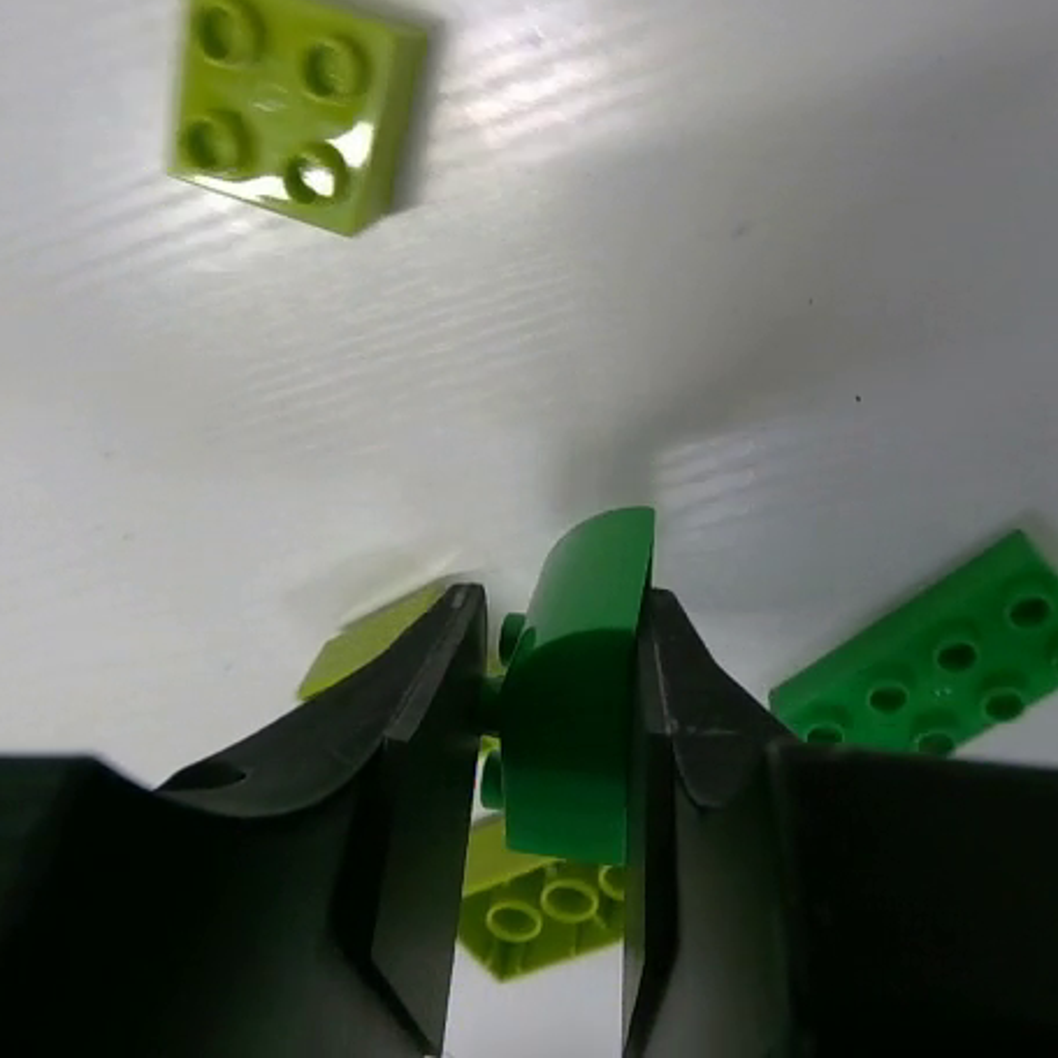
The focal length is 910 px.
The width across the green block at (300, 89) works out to 3.4 cm.
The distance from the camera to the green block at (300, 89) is 13.4 cm.
